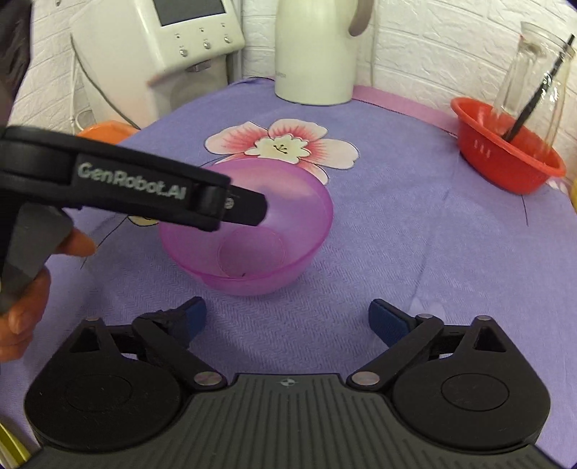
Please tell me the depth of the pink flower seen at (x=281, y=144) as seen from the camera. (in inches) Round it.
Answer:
roughly 11 in
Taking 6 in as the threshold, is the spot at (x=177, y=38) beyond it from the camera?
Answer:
yes
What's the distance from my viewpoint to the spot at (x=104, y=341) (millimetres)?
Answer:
roughly 63 mm
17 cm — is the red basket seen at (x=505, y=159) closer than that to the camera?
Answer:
no
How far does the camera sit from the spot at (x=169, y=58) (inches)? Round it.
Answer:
roughly 14 in
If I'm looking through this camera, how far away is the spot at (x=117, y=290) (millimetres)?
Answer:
roughly 160 mm
